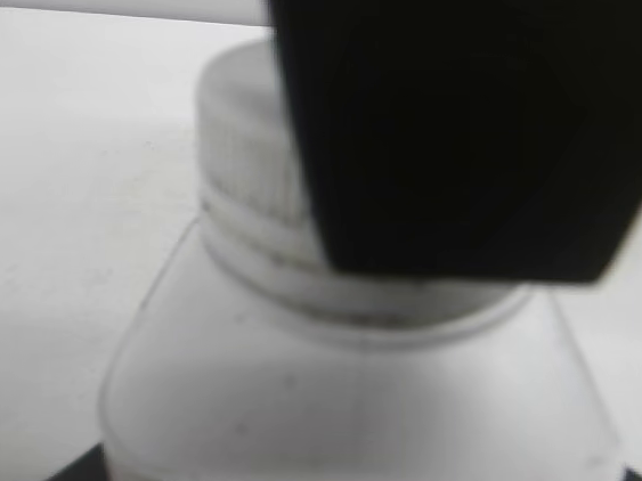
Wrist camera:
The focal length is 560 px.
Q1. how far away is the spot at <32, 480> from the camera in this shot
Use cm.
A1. Depth: 14.8 cm.

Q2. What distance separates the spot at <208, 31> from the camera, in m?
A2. Roughly 0.584 m.

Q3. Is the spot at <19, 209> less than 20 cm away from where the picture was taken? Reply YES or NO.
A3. NO

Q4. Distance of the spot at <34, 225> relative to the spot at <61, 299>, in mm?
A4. Just about 60 mm.

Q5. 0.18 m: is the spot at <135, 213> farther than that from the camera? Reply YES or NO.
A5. YES

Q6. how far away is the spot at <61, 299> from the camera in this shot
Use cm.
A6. It's 21.2 cm away.

